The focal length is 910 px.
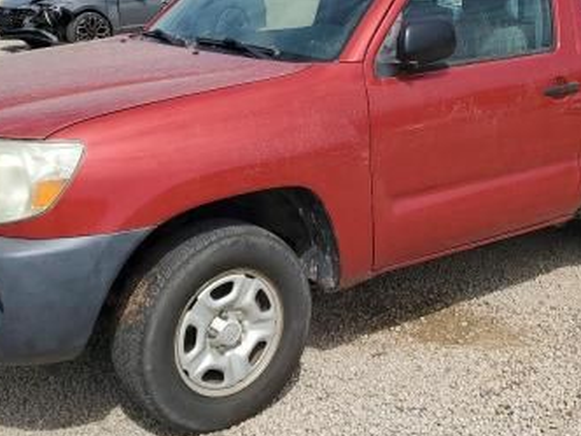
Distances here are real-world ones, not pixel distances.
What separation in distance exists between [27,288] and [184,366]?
0.66m

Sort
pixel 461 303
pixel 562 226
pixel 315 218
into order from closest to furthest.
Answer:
pixel 315 218 < pixel 461 303 < pixel 562 226

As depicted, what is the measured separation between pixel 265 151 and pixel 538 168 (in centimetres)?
152

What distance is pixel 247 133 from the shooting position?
3182mm

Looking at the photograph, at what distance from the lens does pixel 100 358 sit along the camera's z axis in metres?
4.04

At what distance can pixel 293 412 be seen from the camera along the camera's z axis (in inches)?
140

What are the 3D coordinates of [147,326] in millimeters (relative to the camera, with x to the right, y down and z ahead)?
(-479, 363, 3108)

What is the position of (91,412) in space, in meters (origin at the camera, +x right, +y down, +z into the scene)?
(-0.76, 0.75, 3.58)

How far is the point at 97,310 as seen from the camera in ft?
9.95

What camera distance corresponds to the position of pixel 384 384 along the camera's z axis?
12.4 feet

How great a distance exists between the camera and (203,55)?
12.5 ft

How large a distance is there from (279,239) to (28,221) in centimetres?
94

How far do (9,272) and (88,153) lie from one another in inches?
17.5

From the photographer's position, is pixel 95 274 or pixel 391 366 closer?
pixel 95 274

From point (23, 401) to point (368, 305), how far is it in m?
1.71

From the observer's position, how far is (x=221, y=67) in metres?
3.54

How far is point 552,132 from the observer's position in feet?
13.4

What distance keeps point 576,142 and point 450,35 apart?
3.60 ft

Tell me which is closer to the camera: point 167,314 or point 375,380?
point 167,314

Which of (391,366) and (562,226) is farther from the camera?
(562,226)

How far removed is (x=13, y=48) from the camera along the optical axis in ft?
50.2

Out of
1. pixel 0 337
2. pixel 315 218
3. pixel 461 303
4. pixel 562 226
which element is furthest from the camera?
pixel 562 226

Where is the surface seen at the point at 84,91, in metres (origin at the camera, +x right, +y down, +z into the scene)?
(-0.74, -0.46, 3.29)
